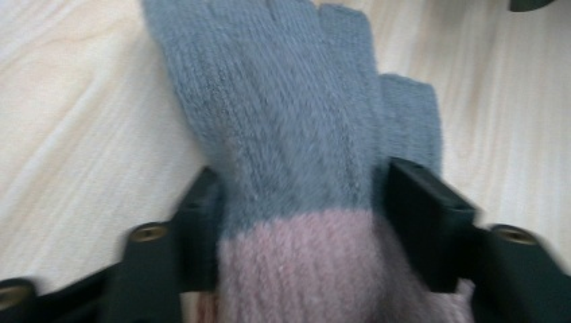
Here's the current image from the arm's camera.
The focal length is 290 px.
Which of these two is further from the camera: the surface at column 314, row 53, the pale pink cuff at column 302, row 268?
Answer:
I think the surface at column 314, row 53.
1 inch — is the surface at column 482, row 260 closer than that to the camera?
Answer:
No.
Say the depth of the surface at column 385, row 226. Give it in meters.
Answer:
Maybe 0.089 meters.
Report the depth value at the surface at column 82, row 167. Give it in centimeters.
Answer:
I'd say 10.5 centimeters.
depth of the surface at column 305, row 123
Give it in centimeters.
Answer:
Around 8.6 centimeters.
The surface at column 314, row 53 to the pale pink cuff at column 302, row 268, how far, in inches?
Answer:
Just about 2.7 inches.
